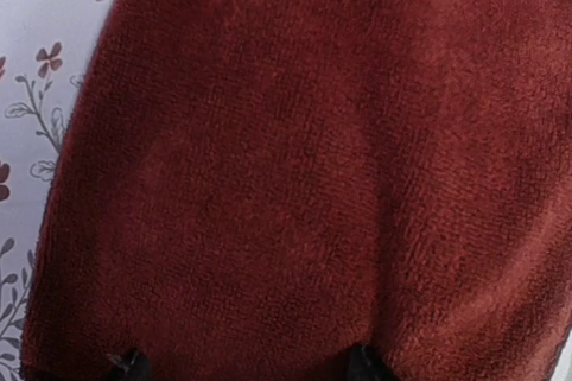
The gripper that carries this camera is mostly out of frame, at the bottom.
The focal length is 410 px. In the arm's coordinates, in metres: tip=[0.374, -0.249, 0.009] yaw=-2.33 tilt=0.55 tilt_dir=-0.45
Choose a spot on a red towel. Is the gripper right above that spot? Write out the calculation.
Red towel: pixel (342, 137)
Spot straight below the gripper: (249, 368)
Error right in the picture: about 0.023 m
Error up in the picture: about 0.057 m
Picture right, in the arm's axes = (cos(yaw), sin(yaw)) = (cos(-2.33), sin(-2.33)) = (-0.688, -0.725)
Picture up, in the arm's axes = (-sin(yaw), cos(yaw)) = (0.725, -0.688)
Move = error right * picture right + error up * picture up = 0.023 * (-0.688, -0.725) + 0.057 * (0.725, -0.688) = (0.026, -0.056) m
Goal = tip + move = (0.374, -0.249) + (0.026, -0.056) = (0.400, -0.305) m
Distance to move = sqrt(0.026^2 + (-0.056)^2) = 0.062 m
Lined up (within 0.02 m)? 0.062 >= 0.02, so no
